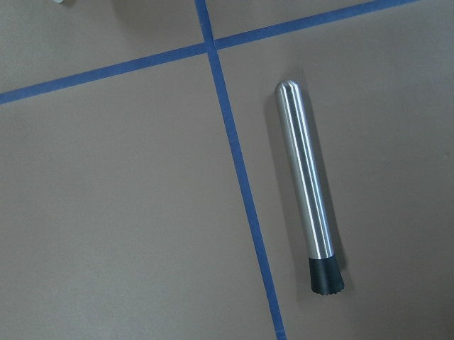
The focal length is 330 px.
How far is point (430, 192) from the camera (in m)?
0.335
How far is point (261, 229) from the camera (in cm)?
33.7
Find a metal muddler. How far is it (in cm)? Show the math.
Pixel: (327, 281)
Edges: (282, 82), (329, 293)
Apparent size = sqrt((329 - 282)^2 + (293 - 82)^2) = 216 px
Actual size: about 20.7 cm
Depth = focal length * actual size / apparent size = 330 * 20.7 / 216 = 31.6 cm
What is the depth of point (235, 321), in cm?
34.6
